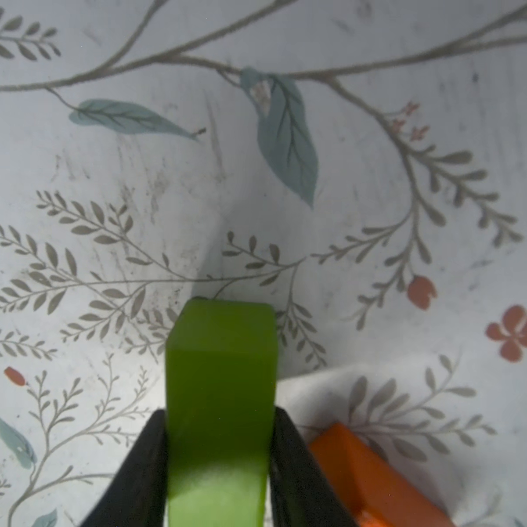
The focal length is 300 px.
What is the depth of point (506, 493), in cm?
10.4
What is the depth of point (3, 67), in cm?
9.3
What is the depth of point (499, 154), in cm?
8.0
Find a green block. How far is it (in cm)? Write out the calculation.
Location: (221, 357)
Edges: (166, 412), (273, 412)
Apparent size = 273 - 166 = 107 px
Physical size: about 2.8 cm
Distance from the camera = focal length * physical size / apparent size = 300 * 2.8 / 107 = 7.9 cm
